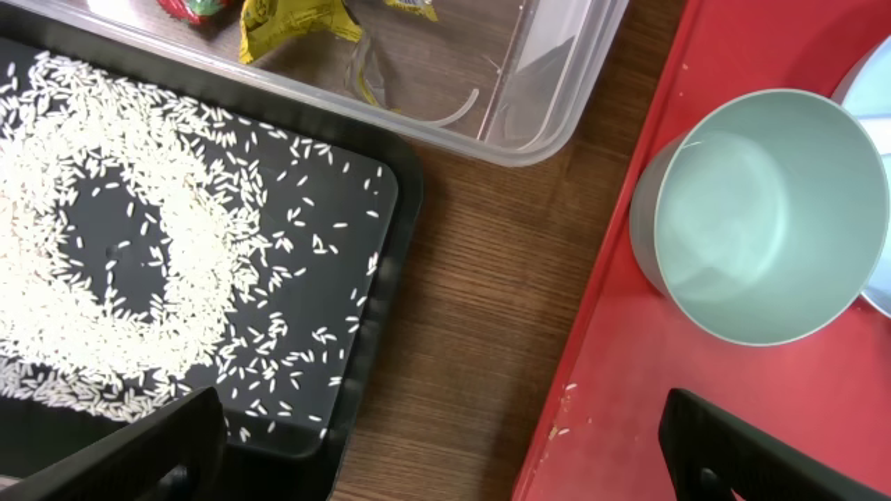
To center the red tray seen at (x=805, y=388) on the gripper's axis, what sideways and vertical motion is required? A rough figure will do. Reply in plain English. Aligning the claw with the red tray seen at (x=805, y=388) in gripper coordinates takes 22 cm to the right and 12 cm down.
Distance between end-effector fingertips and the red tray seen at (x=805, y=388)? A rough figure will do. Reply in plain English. The Euclidean distance from the gripper fingertips to the red tray seen at (x=805, y=388) is 29 cm.
